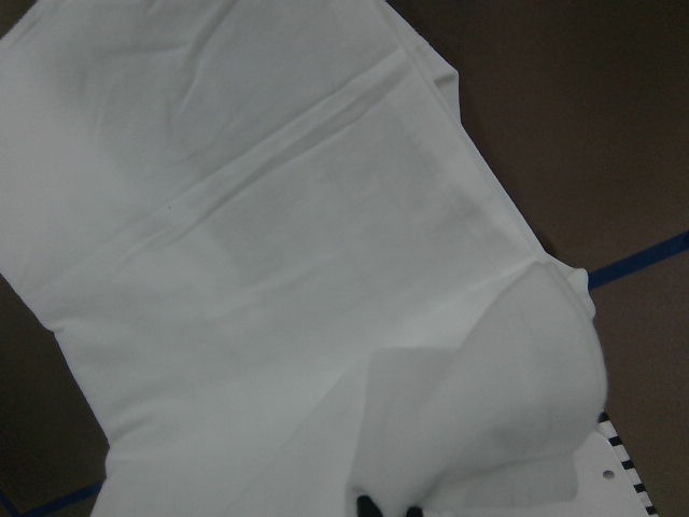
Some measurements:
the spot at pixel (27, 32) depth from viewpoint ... 32.2 cm
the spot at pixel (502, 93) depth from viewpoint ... 27.5 cm
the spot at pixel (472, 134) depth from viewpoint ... 28.4 cm
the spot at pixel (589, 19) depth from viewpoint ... 25.7 cm
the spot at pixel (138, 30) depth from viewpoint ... 30.8 cm
